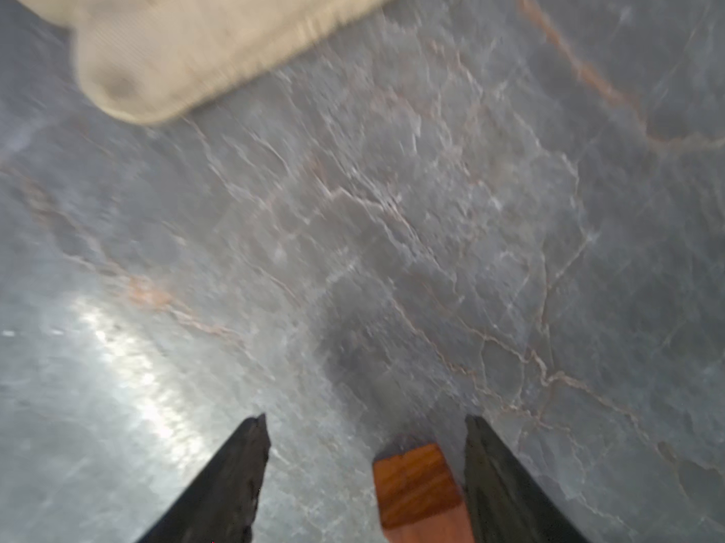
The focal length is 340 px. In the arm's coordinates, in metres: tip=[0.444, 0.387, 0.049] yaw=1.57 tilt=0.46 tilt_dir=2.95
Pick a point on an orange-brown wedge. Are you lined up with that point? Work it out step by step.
Orange-brown wedge: pixel (419, 495)
Going straight down, the gripper lands at: (351, 393)
Offset right in the picture: about 0.021 m
Offset up in the picture: about -0.026 m
Picture right, in the arm's axes = (cos(yaw), sin(yaw)) = (cos(1.57), sin(1.57)) = (0.001, 1.000)
Picture up, in the arm's axes = (-sin(yaw), cos(yaw)) = (-1.000, 0.001)
Move = offset right * picture right + offset up * picture up = 0.021 * (0.001, 1.000) + (-0.026) * (-1.000, 0.001) = (0.026, 0.021) m
Goal = tip + move = (0.444, 0.387) + (0.026, 0.021) = (0.470, 0.408) m
Distance to move = sqrt(0.026^2 + 0.021^2) = 0.033 m
Lined up (within 0.02 m)? 0.033 >= 0.02, so no
